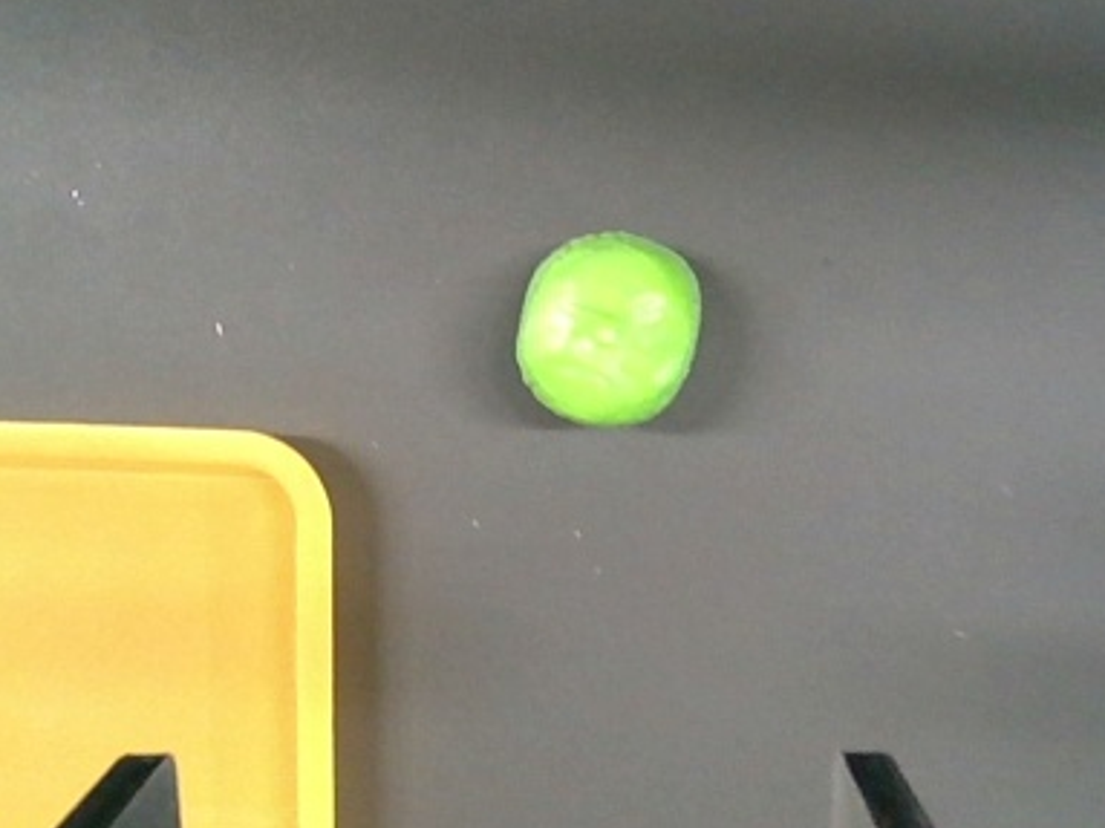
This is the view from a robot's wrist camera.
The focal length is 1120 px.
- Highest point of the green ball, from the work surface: 72 millimeters
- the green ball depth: 382 millimeters
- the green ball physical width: 62 millimeters
